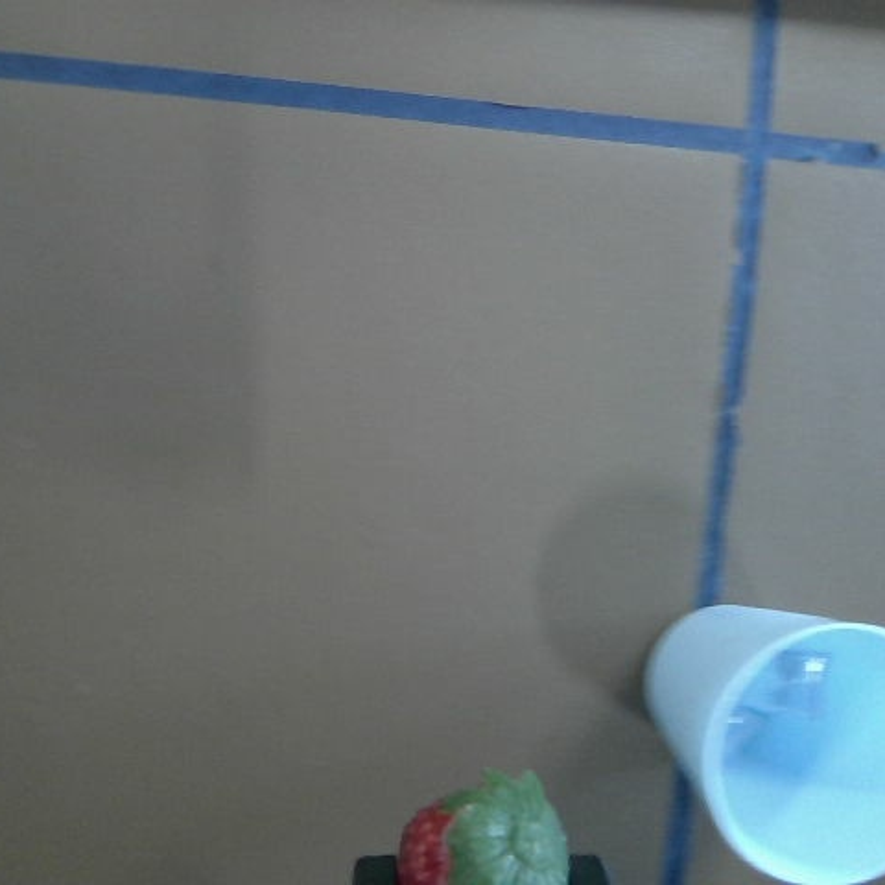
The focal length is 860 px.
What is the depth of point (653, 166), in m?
0.33
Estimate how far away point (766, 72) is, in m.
0.33
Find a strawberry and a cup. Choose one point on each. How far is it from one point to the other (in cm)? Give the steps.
Strawberry: at (489, 841), depth ≈ 14.9 cm
Cup: at (806, 745), depth ≈ 30.6 cm
Difference across the image ≈ 13.2 cm
Depth difference = 30.6 − 14.9 = 15.7 cm
Distance = √(difference across the image² + depth difference²) = √(13.2² + 15.7²) = 20.5 cm
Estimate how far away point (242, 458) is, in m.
0.32
